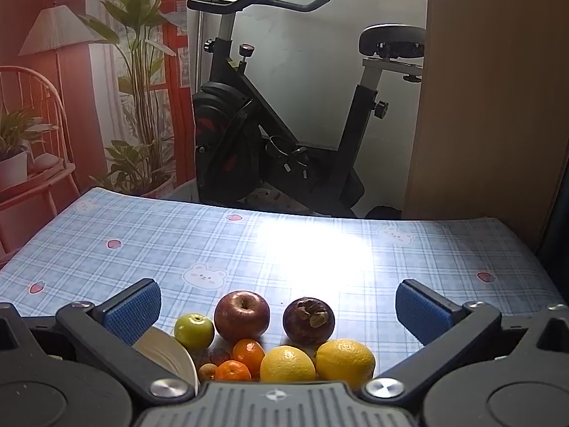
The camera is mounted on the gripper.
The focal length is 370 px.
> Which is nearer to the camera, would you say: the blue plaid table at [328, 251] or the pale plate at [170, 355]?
The pale plate.
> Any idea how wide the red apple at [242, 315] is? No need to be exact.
6 cm.
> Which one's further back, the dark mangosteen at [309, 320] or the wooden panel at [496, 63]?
The wooden panel.
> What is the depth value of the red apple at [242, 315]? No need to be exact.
38 cm.
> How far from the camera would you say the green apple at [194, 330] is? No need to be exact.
37 cm.
